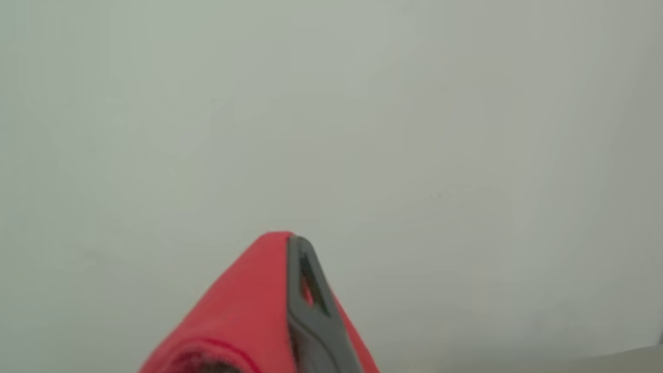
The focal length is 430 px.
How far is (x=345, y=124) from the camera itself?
64.2cm

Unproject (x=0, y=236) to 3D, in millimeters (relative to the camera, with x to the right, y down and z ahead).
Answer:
(-423, 62, 492)

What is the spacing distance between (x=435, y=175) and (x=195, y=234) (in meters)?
0.39

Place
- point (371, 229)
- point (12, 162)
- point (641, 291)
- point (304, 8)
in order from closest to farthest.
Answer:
point (12, 162), point (304, 8), point (371, 229), point (641, 291)

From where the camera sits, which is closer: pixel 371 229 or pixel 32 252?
pixel 32 252

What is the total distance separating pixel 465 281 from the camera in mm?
786

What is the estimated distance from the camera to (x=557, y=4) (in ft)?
2.38

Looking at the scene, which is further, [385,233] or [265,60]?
[385,233]

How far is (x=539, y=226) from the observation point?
81.9cm

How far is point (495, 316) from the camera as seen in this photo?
32.77 inches

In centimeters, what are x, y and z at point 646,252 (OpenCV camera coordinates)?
(68.0, 14.3, 95.4)

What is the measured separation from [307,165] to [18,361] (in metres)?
0.49

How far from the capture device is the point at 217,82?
1.851ft

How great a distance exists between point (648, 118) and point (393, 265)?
58.0 centimetres

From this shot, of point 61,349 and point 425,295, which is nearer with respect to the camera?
point 61,349

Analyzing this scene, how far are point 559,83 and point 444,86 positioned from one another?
22.3 cm

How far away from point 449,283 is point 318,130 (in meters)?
0.38

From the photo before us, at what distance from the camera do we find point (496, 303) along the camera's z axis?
2.707 ft

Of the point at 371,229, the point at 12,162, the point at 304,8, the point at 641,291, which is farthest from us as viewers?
the point at 641,291

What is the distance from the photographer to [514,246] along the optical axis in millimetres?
808

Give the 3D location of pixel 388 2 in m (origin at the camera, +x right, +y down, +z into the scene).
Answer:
(0.079, -0.260, 0.631)

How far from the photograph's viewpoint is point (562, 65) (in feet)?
2.48

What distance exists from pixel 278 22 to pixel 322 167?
8.24 inches
